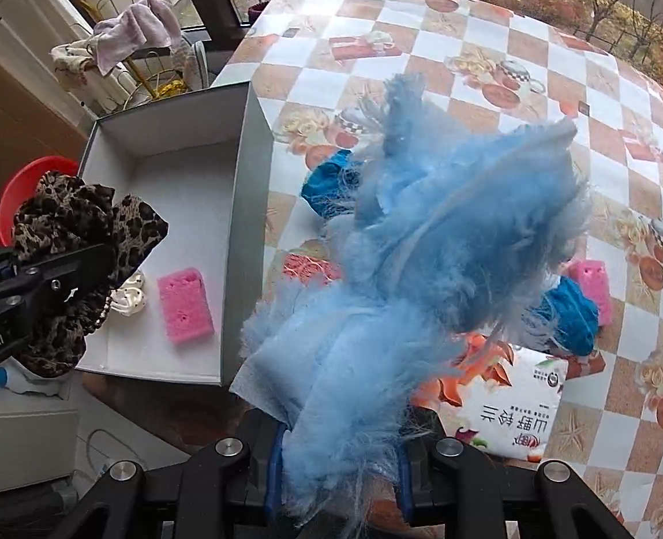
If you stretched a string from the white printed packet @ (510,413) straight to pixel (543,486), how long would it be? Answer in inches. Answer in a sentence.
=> The straight-line distance between the white printed packet @ (510,413) and pixel (543,486) is 9 in.
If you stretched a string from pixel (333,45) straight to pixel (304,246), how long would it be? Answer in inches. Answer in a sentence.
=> The straight-line distance between pixel (333,45) and pixel (304,246) is 12 in.
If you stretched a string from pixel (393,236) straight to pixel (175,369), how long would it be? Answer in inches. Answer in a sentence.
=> The straight-line distance between pixel (393,236) and pixel (175,369) is 13 in.
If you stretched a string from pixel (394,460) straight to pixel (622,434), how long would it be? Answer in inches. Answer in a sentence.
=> The straight-line distance between pixel (394,460) and pixel (622,434) is 15 in.
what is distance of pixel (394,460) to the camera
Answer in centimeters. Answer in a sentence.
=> From the lens, pixel (394,460) is about 7 cm away.
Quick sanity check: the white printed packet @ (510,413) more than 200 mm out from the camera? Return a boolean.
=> True
